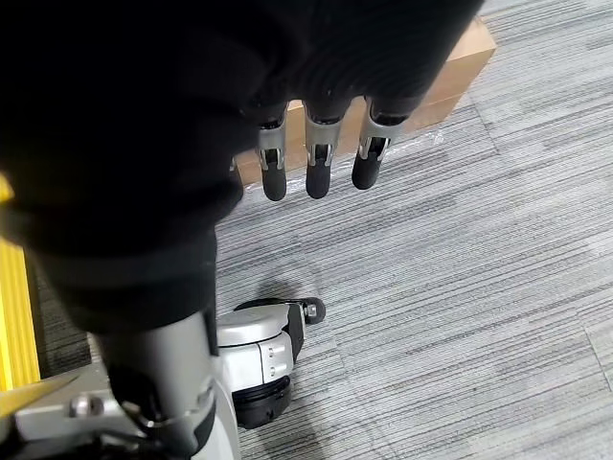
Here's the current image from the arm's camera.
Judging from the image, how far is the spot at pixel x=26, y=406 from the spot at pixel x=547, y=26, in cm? around 101.5 centimetres
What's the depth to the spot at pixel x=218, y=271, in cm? around 60.1 centimetres
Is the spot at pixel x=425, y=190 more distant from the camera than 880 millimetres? nope
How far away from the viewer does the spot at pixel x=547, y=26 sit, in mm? around 622 millimetres
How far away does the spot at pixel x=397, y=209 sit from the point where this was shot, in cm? around 60.1 centimetres
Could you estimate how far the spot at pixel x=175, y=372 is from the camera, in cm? around 8.9 centimetres
